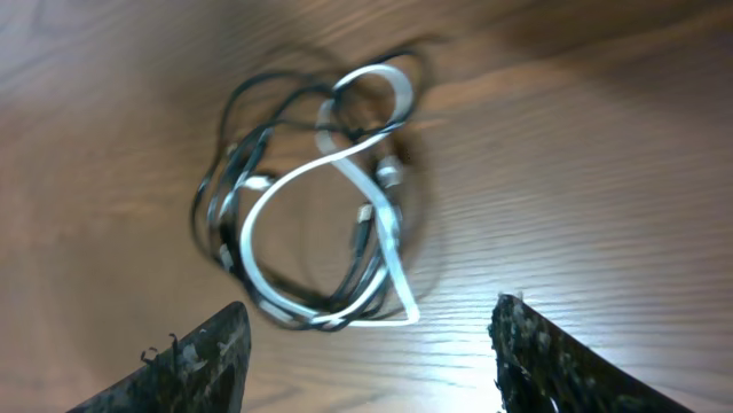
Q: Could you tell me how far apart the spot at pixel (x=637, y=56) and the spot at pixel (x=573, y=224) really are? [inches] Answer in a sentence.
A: Measured point to point, the spot at pixel (x=637, y=56) and the spot at pixel (x=573, y=224) are 3.6 inches apart.
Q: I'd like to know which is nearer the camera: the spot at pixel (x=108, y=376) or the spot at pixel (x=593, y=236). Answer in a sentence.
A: Between the spot at pixel (x=108, y=376) and the spot at pixel (x=593, y=236), the lens is nearest to the spot at pixel (x=593, y=236).
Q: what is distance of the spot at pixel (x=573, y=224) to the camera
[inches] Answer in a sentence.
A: The photo places the spot at pixel (x=573, y=224) at a depth of 8.2 inches.
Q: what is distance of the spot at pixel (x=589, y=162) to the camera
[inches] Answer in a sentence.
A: The estimated depth of the spot at pixel (x=589, y=162) from the camera is 7.9 inches.
